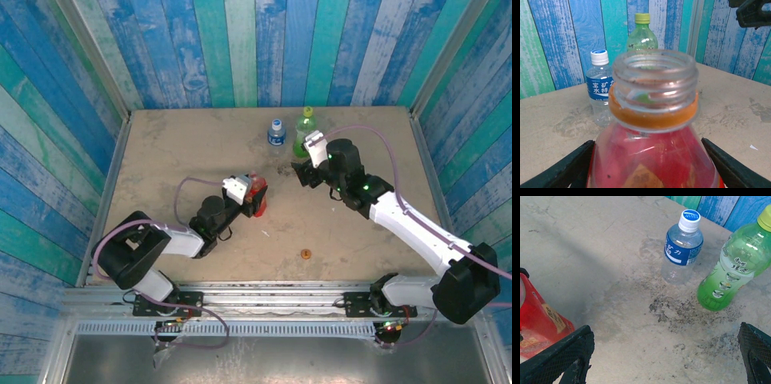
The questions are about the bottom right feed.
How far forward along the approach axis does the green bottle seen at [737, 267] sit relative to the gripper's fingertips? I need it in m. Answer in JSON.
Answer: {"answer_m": 0.148}
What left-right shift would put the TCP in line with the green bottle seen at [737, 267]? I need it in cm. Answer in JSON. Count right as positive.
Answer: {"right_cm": 9.5}
